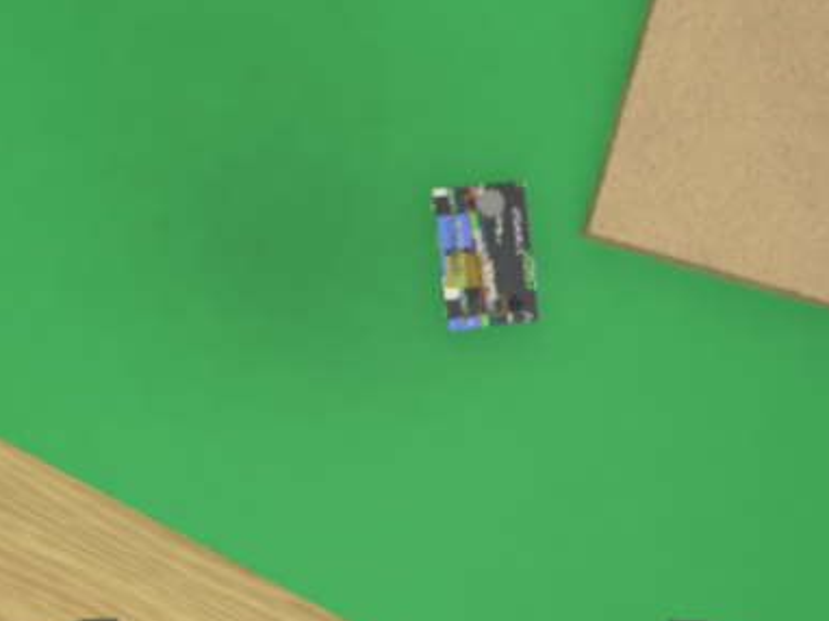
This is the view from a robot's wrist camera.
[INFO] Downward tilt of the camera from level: 87 deg
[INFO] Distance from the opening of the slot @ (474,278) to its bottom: 1 cm
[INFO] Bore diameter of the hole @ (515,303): 1 cm
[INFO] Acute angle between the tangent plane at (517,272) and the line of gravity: 90 deg
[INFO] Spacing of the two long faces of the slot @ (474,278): 1 cm
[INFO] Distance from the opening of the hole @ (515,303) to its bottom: 1 cm
